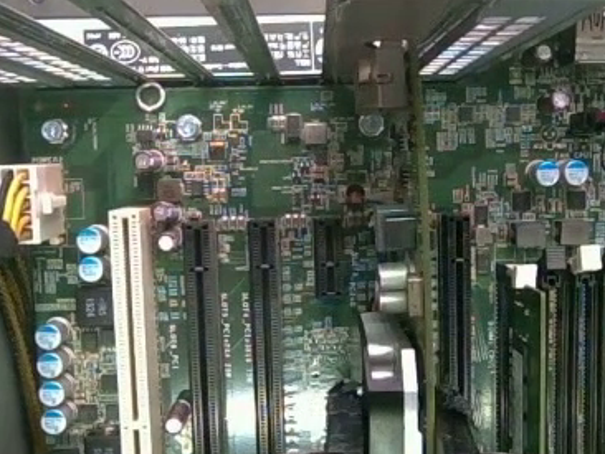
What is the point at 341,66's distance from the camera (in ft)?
0.60

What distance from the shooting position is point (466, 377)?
21.4 centimetres

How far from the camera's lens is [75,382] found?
217mm

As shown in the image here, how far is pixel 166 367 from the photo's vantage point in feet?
0.71

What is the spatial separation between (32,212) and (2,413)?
0.07 m

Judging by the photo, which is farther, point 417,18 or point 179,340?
point 179,340

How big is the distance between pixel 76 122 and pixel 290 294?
8.7 centimetres

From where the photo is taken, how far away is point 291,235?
0.700ft

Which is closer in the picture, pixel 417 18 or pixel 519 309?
pixel 417 18

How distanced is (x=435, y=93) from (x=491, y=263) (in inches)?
2.33

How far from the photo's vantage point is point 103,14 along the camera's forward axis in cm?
11.4

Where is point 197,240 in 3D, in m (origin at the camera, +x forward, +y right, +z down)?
(0.212, -0.033, 0.004)

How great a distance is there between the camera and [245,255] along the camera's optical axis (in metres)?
0.21

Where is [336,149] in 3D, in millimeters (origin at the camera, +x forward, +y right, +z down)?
(211, 11, -25)

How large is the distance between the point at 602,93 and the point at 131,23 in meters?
0.15

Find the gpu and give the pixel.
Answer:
(392,443)

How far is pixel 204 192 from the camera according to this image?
0.698ft

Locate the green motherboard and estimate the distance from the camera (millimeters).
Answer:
[283,238], 213 millimeters

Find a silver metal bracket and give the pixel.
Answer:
(376, 25)
